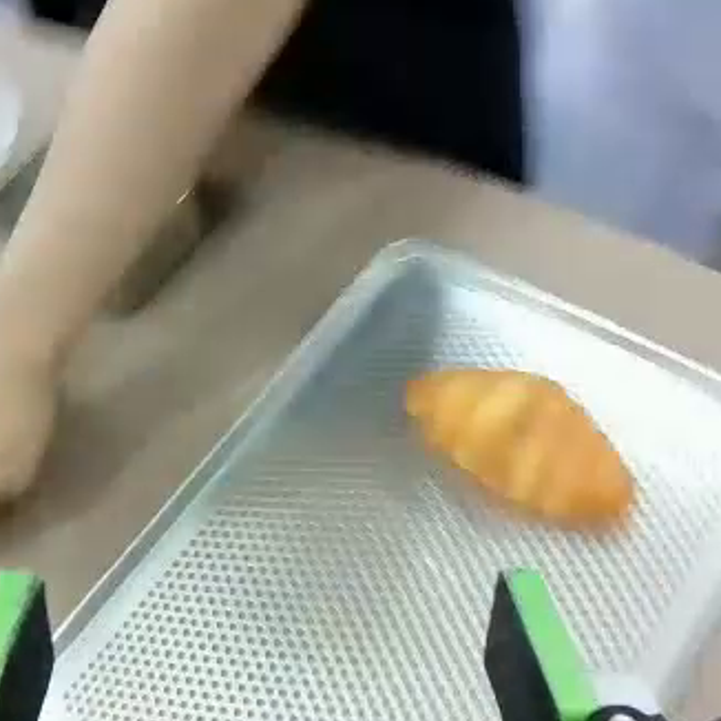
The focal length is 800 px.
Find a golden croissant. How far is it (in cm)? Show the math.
Pixel: (509, 427)
Edges: (494, 491), (554, 383)
Size in the image = √((554 − 494)² + (491 − 383)²) = 124 px
Actual size ≈ 6.6 cm
Depth = focal length × actual size / size in the image = 800 × 6.6 / 124 = 42.6 cm
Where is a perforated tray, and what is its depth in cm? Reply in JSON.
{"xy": [273, 697], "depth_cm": 40.8}
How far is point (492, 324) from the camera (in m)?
0.500
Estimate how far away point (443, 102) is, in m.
0.673
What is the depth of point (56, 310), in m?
0.459
